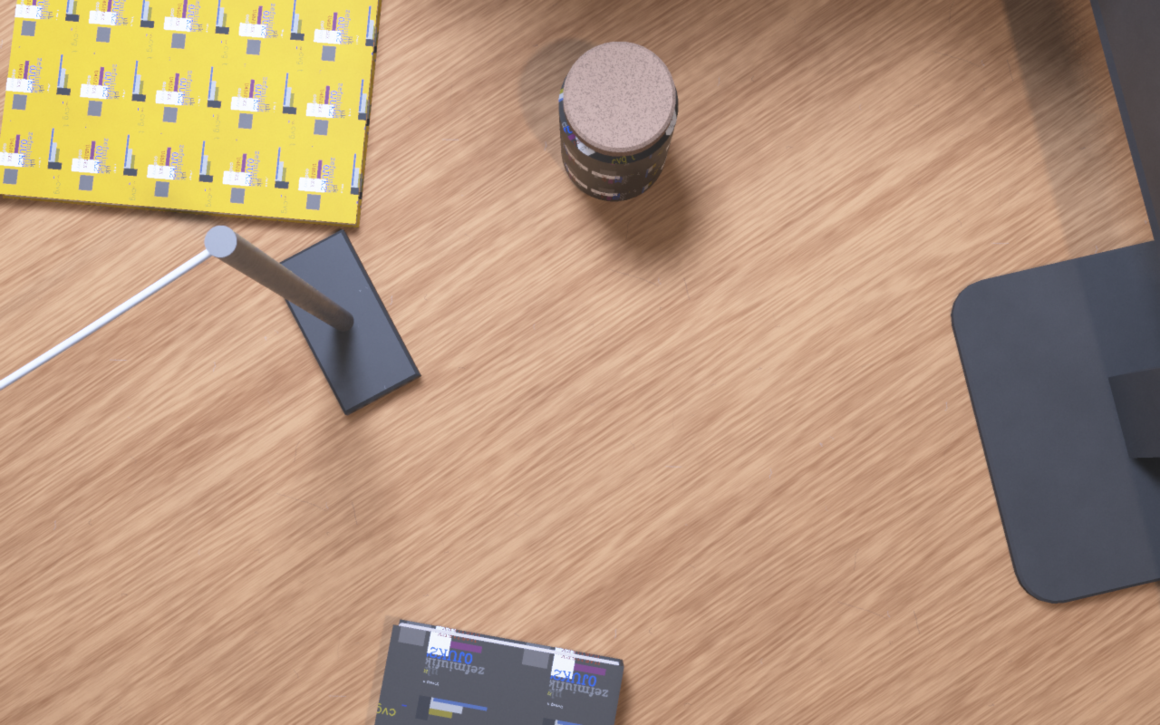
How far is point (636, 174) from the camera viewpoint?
845 millimetres

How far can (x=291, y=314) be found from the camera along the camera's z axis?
91.7 cm

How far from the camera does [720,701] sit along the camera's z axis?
0.896 metres

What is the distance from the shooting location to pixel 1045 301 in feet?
2.979

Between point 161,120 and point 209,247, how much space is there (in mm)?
359

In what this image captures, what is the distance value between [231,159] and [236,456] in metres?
0.199

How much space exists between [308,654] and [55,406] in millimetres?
238

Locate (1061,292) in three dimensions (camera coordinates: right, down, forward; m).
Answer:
(0.322, -0.047, 0.909)

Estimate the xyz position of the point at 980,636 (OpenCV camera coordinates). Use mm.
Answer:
(265, 182, 900)

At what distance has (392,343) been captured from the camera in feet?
2.955

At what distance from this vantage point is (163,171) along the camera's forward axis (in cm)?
91.0

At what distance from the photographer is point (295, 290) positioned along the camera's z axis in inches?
28.47

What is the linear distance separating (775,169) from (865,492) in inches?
8.93

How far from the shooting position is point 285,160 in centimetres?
91.0

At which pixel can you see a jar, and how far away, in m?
(616, 120), 0.789 m
